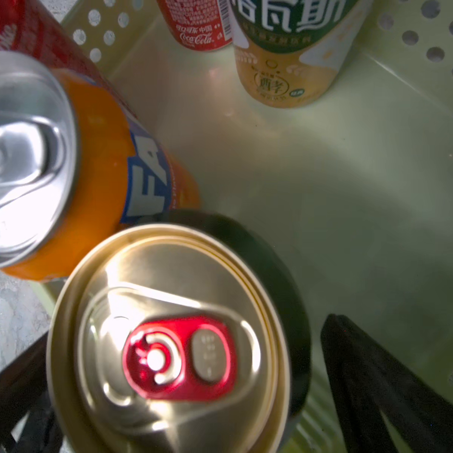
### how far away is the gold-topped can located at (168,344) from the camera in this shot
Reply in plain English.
Looking through the camera, the gold-topped can located at (168,344) is about 6.1 cm away.

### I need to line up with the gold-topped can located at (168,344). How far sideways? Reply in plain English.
Centering the tool tip on the gold-topped can located at (168,344) calls for a sideways translation of 1.2 cm to the left.

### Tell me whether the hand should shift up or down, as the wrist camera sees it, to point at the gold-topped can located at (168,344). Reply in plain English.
The gripper, to aim squarely at the gold-topped can located at (168,344), must move in the image up.

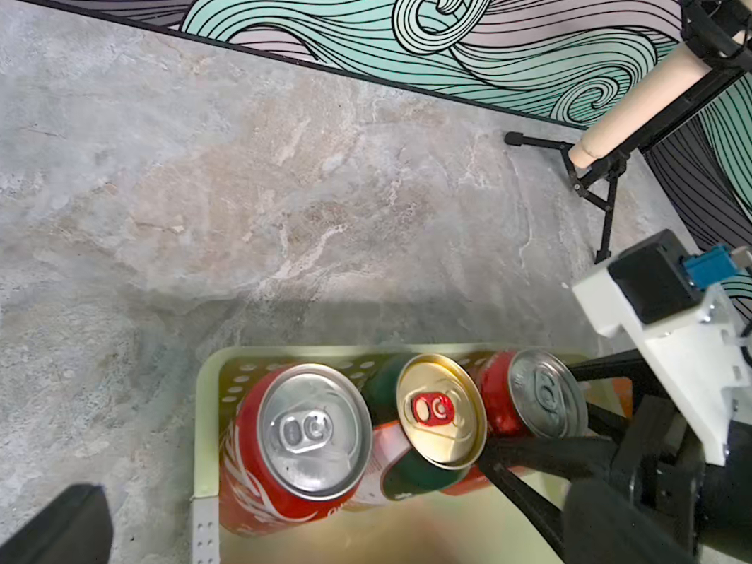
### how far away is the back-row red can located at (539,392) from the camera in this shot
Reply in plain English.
Looking through the camera, the back-row red can located at (539,392) is about 26.3 cm away.

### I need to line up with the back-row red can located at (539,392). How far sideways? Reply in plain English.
Centering the tool tip on the back-row red can located at (539,392) calls for a sideways translation of 11.4 cm to the right.

